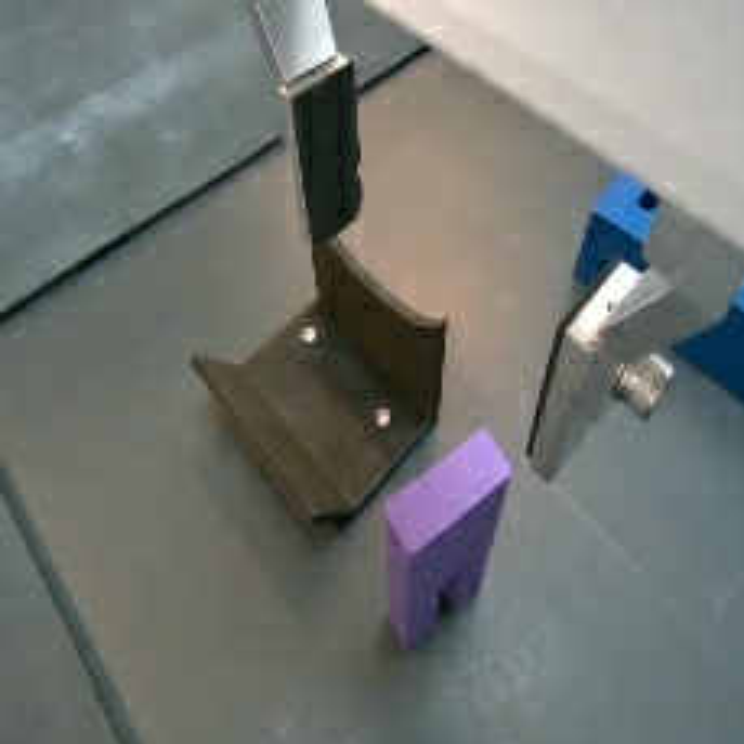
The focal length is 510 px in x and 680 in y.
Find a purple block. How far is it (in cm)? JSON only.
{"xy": [440, 527], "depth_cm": 20.2}
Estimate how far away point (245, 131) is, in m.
0.461
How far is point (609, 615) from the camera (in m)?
0.288
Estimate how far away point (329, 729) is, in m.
0.260
